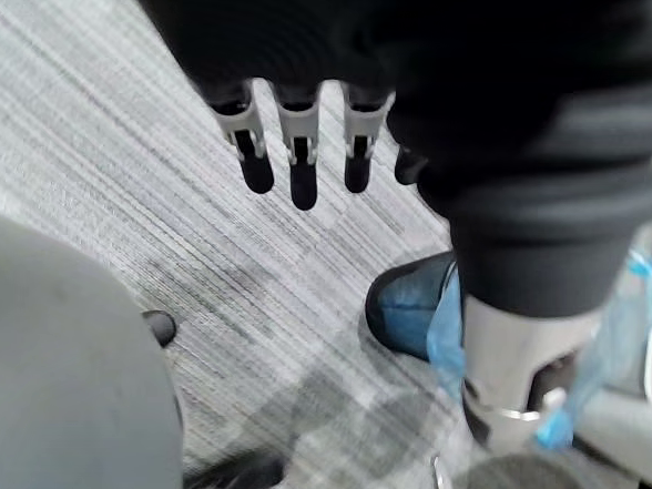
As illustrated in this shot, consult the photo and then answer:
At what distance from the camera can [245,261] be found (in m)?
0.551

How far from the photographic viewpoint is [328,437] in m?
0.548

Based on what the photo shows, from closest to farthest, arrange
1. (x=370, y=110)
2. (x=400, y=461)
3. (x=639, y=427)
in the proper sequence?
(x=370, y=110)
(x=639, y=427)
(x=400, y=461)

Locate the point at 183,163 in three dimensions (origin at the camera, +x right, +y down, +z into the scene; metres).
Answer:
(-0.226, -0.129, 0.548)

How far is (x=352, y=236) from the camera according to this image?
62.4 centimetres

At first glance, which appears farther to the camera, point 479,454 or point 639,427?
point 479,454

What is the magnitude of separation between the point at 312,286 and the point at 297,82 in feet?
1.677

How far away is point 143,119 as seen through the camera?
0.540 m

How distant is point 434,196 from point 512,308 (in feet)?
0.083

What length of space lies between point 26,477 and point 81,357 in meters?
0.050

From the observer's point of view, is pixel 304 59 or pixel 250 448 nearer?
pixel 304 59

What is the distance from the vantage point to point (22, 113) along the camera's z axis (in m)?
0.491

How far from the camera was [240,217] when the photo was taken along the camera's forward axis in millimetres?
561

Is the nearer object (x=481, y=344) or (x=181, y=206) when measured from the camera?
(x=481, y=344)

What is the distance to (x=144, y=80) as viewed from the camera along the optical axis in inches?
21.71

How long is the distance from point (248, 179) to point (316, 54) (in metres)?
0.111

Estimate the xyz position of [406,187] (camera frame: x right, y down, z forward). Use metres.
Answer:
(0.167, -0.116, 0.687)

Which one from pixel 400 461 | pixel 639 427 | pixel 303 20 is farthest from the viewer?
pixel 400 461

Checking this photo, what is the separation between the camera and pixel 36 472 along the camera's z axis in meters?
0.124

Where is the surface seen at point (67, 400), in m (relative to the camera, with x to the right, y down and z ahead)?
(-0.112, 0.068, 0.144)

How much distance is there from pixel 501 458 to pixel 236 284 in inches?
25.41

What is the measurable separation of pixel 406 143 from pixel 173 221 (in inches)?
20.80

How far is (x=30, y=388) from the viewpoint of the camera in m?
0.132
